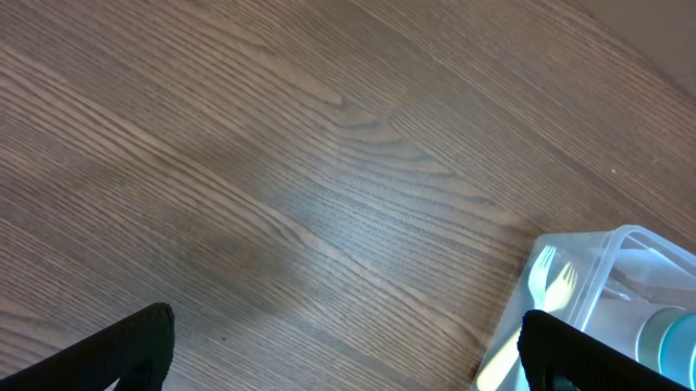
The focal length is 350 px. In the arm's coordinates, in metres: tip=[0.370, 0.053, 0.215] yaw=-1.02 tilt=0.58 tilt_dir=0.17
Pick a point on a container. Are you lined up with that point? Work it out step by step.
Container: at (634, 269)
Spot straight below the gripper: (288, 254)
Gap right in the image: about 0.335 m
Gap up in the image: about -0.017 m
Image right, in the arm's axes = (cos(yaw), sin(yaw)) = (cos(-1.02), sin(-1.02)) = (0.523, -0.852)
Image up, in the arm's axes = (-sin(yaw), cos(yaw)) = (0.852, 0.523)
Move = gap right * image right + gap up * image up = 0.335 * (0.523, -0.852) + (-0.017) * (0.852, 0.523) = (0.161, -0.294) m
Goal = tip + move = (0.370, 0.053) + (0.161, -0.294) = (0.531, -0.241) m
Distance to move = sqrt(0.161^2 + (-0.294)^2) = 0.335 m
Lined up (within 0.02 m)? 0.335 >= 0.02, so no
